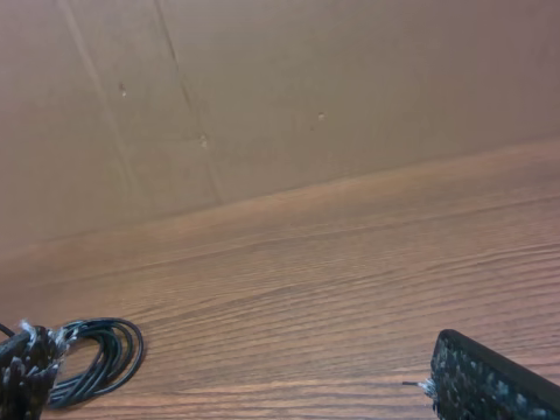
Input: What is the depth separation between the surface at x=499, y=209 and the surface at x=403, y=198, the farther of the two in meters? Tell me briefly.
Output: The surface at x=403, y=198 is farther by 0.071 meters.
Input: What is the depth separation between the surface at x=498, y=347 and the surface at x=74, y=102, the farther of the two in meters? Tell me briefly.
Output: The surface at x=74, y=102 is farther by 0.294 meters.
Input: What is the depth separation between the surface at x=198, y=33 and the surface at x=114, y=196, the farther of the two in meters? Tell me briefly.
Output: The surface at x=114, y=196 is farther by 0.120 meters.
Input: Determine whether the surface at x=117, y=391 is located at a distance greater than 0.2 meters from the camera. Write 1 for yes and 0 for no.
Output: 1
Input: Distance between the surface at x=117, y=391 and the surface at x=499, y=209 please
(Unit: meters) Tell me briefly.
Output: Around 0.442 meters, point to point.
